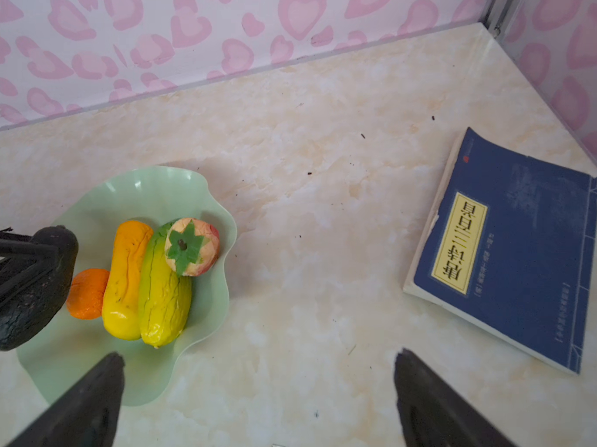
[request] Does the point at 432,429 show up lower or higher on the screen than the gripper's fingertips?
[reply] lower
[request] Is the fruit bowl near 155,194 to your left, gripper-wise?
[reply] yes
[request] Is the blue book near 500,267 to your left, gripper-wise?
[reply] no
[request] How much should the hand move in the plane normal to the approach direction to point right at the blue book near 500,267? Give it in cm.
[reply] right by 21.9 cm and down by 7.8 cm
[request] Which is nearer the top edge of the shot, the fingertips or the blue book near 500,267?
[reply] the blue book near 500,267
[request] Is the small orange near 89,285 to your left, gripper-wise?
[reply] yes
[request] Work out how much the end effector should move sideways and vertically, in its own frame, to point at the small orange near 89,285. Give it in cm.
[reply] left by 16.4 cm and down by 11.5 cm
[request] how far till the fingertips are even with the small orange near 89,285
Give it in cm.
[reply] 16.7 cm
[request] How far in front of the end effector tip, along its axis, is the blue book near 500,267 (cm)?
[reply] 14.3 cm
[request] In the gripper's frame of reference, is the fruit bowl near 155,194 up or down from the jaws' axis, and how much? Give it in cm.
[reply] down by 6.3 cm
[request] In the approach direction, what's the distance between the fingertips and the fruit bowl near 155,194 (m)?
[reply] 0.254 m
